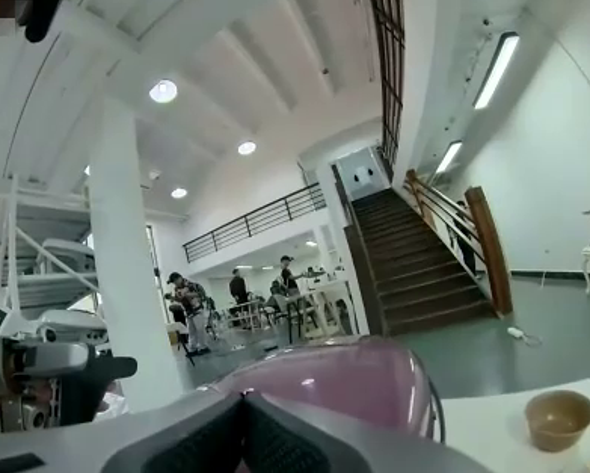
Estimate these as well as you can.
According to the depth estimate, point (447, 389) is 115 centimeters from the camera.
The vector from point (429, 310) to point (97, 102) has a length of 363 centimeters.
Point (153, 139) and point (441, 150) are 706 centimeters apart.
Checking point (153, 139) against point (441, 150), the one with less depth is point (441, 150).
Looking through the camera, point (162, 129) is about 554 centimeters away.
